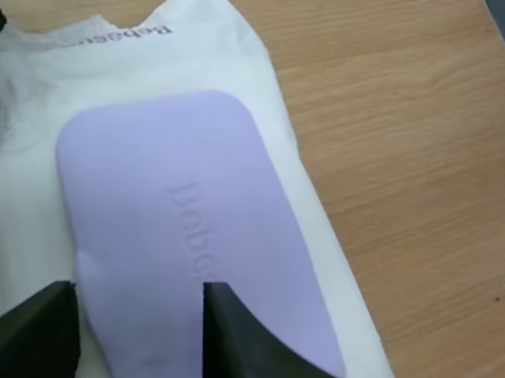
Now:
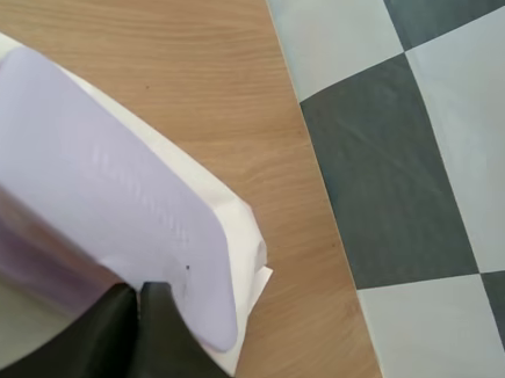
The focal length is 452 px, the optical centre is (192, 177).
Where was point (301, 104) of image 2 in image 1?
out of view
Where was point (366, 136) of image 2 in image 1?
out of view
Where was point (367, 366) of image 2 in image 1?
out of view
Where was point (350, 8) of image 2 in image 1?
out of view
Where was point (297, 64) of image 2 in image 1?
out of view
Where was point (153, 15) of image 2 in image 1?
out of view
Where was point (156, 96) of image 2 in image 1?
[327, 14]
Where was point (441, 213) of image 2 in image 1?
out of view
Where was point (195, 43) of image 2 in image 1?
out of view
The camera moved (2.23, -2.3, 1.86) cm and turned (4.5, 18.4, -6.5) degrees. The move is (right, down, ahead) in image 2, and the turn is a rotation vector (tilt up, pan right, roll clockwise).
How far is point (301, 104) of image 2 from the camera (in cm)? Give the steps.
Same point in image 1: out of view, so can't triangulate
Depth ≈ 35.6 cm
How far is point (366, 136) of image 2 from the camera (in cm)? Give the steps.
Same point in image 1: out of view, so can't triangulate
Depth ≈ 32.6 cm
